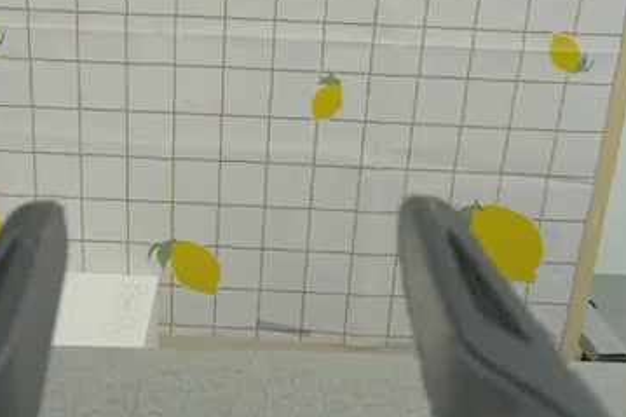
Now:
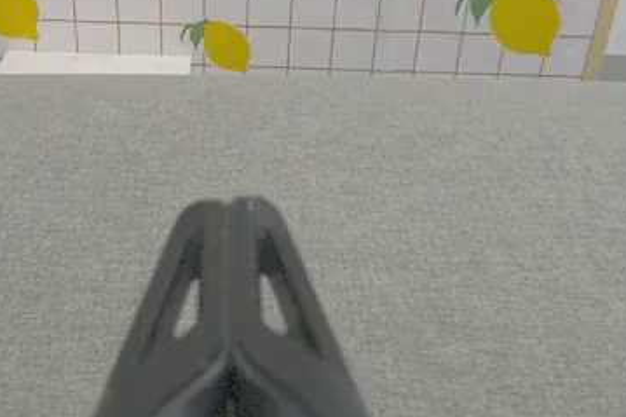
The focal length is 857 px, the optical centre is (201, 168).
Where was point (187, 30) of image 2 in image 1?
[154, 249]
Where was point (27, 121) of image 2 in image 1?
out of view
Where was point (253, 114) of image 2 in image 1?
out of view
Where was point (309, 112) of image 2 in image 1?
[253, 416]
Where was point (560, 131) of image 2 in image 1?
out of view
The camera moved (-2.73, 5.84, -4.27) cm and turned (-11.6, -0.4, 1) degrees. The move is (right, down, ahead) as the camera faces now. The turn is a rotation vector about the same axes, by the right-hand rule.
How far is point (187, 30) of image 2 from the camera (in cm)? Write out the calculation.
Match in image 1: (154, 249)
Lens distortion: small
Without the rotation = (154, 249) rotated by (11.6, 0.4, -1) degrees = (160, 76)
Shift in y = 76 - 30 = 46 px
Pixels from centre = 76 - 168 = -92 px
Depth = (focal length * move down - pixels from centre * move ahead) / shift = (857 * 5.84 - (-92) * (-4.27)) / 46 = (5004.88 - 392.84) / 46 = 4612.04 / 46 = 100.3 cm
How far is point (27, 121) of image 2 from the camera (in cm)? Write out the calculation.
Match in image 1: out of view, so can't triangulate
Estimated depth ~ 42.4 cm
